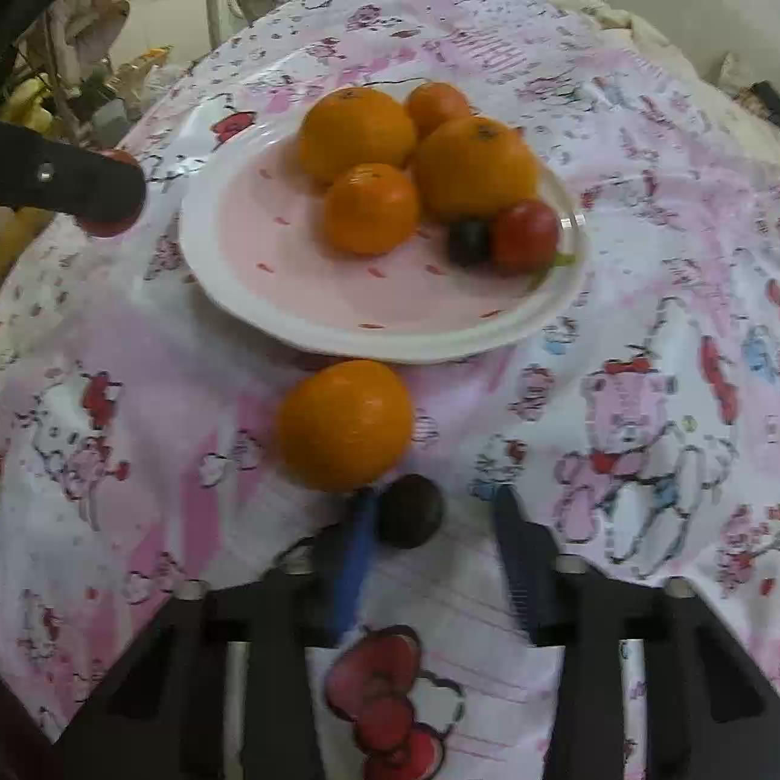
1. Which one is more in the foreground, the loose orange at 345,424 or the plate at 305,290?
the loose orange
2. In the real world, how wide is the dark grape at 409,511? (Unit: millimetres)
around 21 mm
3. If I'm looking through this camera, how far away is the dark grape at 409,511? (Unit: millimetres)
around 107 mm
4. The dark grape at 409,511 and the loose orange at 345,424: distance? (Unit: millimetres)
around 33 mm
